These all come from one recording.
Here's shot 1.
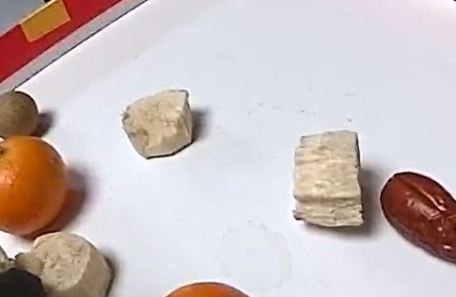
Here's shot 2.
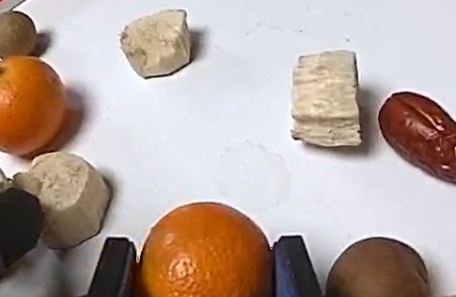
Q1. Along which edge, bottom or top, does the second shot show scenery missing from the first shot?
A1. bottom

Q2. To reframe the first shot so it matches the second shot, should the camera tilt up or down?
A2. down

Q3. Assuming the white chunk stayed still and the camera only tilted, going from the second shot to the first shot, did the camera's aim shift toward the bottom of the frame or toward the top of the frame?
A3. toward the top of the frame

